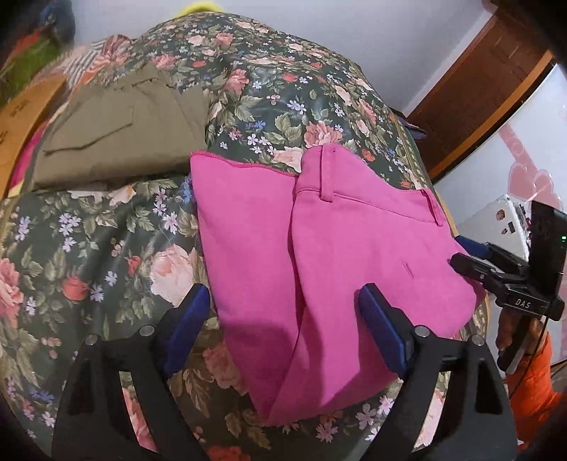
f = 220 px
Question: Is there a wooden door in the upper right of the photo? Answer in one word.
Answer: Yes

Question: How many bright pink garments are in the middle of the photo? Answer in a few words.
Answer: One garment.

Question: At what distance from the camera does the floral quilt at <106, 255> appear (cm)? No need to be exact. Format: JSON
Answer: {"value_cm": 13}

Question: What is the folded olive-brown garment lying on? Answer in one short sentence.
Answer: It is lying on a dark floral bedspread.

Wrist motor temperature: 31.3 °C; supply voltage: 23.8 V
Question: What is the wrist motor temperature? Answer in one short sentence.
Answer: The wrist motor temperature is 31.3 °C.

